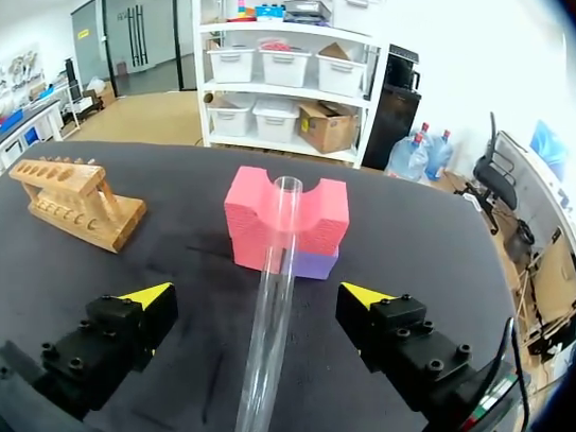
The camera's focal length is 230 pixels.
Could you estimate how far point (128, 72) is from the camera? I'd estimate 246.9 cm.
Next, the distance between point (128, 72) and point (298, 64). About 341.1 cm, straight-line.
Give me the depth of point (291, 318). The depth is 16.6 cm.
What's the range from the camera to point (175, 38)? Depth: 217.1 cm.
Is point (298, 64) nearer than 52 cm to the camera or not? No.
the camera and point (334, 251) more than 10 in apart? No.
